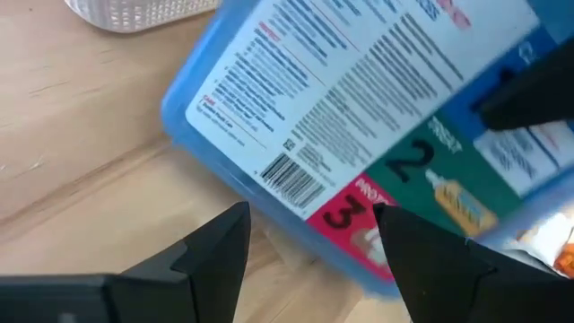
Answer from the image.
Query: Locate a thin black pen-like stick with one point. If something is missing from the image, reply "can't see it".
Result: can't see it
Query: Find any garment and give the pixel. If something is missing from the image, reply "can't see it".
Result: can't see it
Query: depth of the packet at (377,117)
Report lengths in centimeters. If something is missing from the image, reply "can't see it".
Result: 11.1 centimeters
